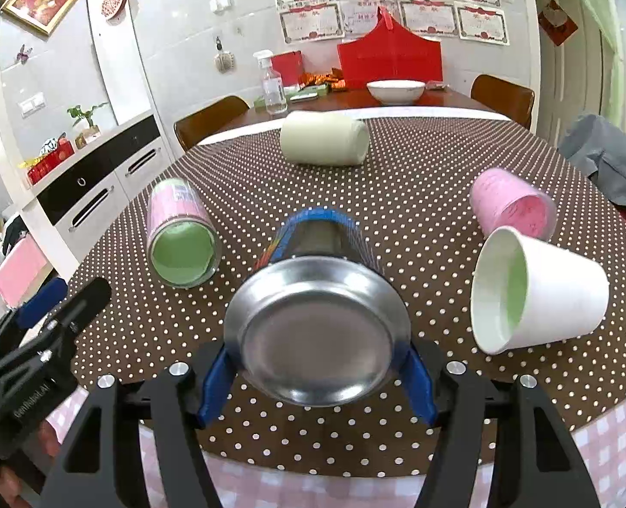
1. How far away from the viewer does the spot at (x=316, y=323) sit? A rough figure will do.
8cm
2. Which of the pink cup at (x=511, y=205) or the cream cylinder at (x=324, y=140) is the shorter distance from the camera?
the pink cup
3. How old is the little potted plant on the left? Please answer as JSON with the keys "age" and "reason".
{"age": null, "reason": "A photo can't show how old the plant is."}
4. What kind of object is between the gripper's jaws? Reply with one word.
Can
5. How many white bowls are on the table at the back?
There is one white bowl on the table at the back.
